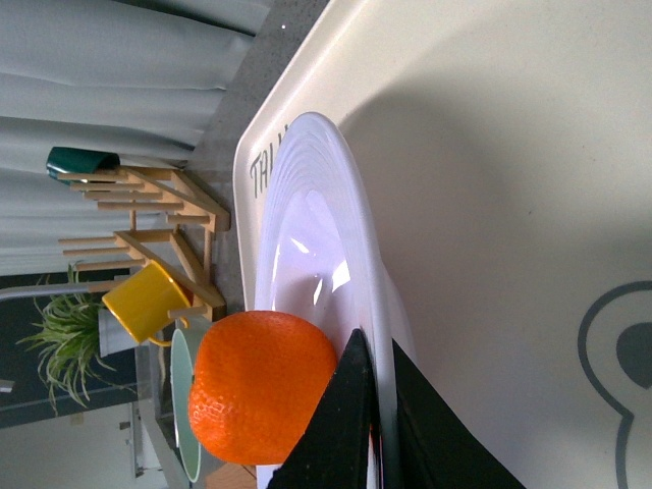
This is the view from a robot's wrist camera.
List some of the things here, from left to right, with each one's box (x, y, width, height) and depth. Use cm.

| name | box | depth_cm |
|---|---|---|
| grey curtain | [0, 0, 273, 275] | 35.8 |
| dark green mug | [46, 147, 74, 32] | 53.6 |
| wooden dish rack | [57, 166, 173, 155] | 52.2 |
| yellow mug | [102, 261, 89, 85] | 43.8 |
| light green bowl | [171, 319, 52, 164] | 36.0 |
| orange fruit | [188, 311, 149, 154] | 16.3 |

